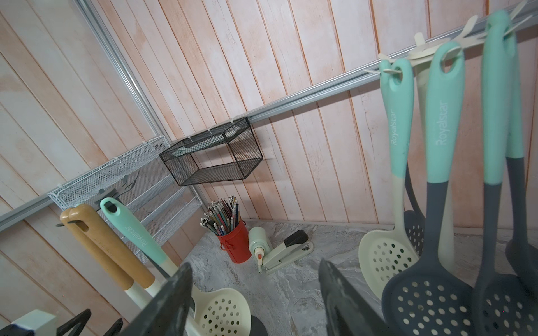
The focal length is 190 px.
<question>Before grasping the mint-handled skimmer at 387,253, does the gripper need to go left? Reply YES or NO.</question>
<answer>NO</answer>
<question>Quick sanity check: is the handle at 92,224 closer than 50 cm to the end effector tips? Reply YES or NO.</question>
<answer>YES</answer>
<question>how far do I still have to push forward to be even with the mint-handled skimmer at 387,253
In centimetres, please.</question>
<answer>14.8 cm forward.</answer>
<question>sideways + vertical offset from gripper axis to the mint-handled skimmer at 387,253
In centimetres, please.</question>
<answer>20.4 cm right, 16.2 cm down.</answer>
